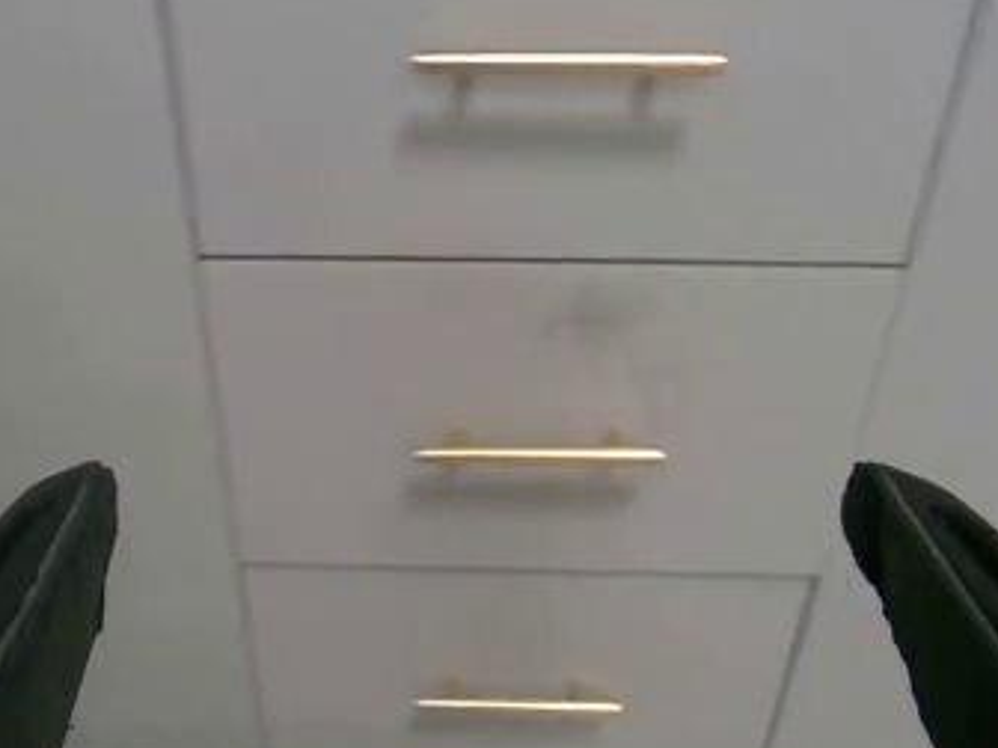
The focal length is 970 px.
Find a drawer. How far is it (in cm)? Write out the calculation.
Position in the image: (752, 161)
Edges: (188, 120), (940, 120)
Size in the image = 940 - 188 = 752 px
Physical size: about 37.8 cm
Depth = focal length * physical size / size in the image = 970 * 37.8 / 752 = 48.8 cm
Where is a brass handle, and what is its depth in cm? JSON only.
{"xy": [461, 452], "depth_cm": 59.8}
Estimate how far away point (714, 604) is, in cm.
66.6
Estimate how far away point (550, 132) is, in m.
0.492
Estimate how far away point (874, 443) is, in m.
0.589
